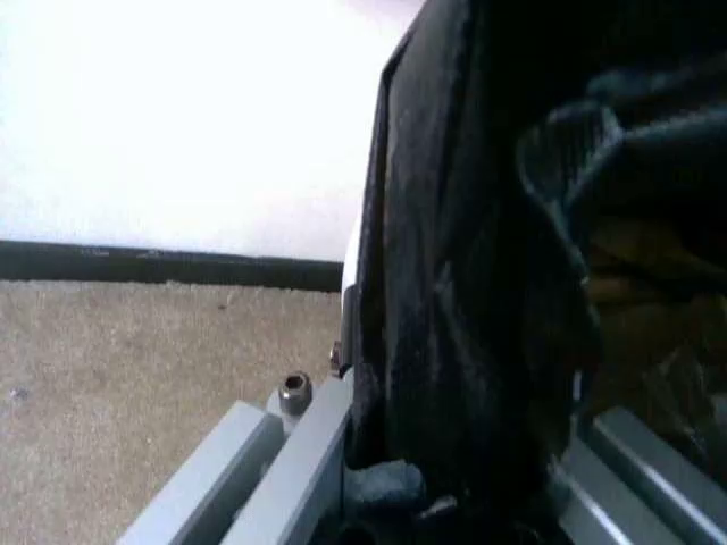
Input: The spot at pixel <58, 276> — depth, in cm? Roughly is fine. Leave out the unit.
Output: 50
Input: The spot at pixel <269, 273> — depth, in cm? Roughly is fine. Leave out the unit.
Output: 57
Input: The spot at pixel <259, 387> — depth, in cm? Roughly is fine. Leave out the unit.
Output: 51
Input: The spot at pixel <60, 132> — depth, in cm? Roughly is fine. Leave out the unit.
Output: 38
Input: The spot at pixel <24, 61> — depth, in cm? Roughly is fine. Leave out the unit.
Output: 33
